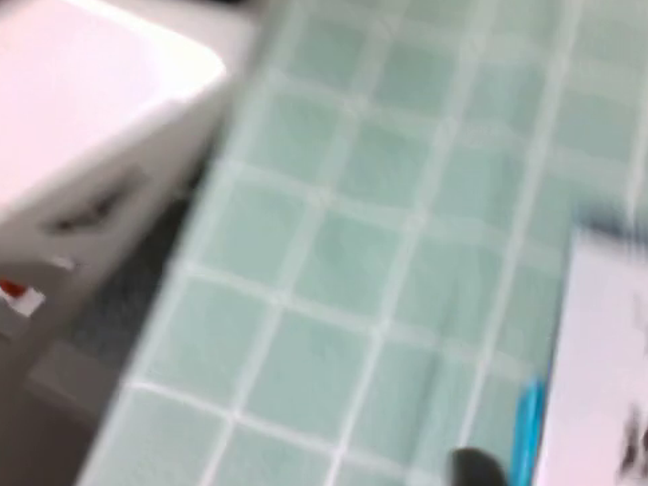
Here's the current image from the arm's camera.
I'd like the distance from the camera to pixel (x=443, y=457).
Around 27.5 cm.
How far does the camera sit from pixel (x=611, y=443)?
Looks like 25.2 cm.
What is the true 3D distance from pixel (x=245, y=91) to pixel (x=571, y=422)?
I'd say 19.4 cm.
In this picture, how far from the camera is pixel (x=571, y=422)?
The depth is 25.8 cm.
Which of pixel (x=245, y=91) and pixel (x=584, y=419) is at the front, depth-wise?
Pixel (x=584, y=419) is closer.
How far from pixel (x=443, y=457) is pixel (x=611, y=443)?
About 5.5 cm.
